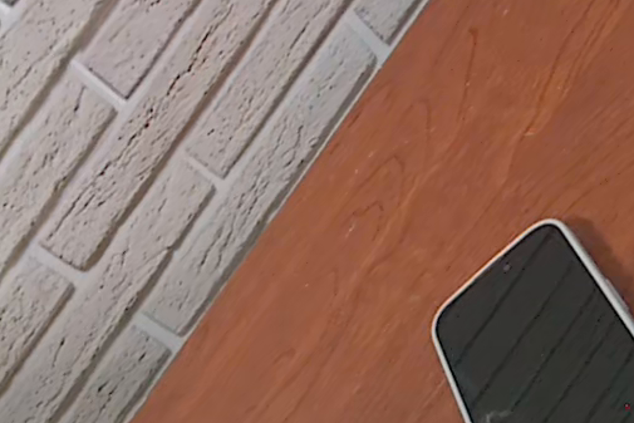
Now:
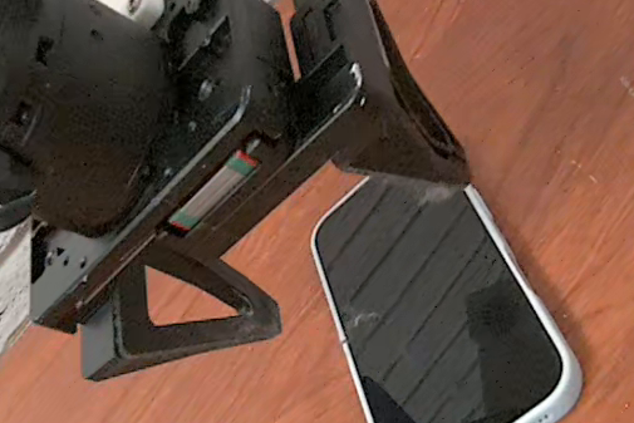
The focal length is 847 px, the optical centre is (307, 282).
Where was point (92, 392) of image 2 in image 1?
out of view
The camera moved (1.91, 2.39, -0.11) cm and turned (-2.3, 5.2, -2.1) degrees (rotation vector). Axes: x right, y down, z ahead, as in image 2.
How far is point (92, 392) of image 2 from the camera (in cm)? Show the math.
Match in image 1: out of view, so can't triangulate
Estimated depth: about 47.7 cm
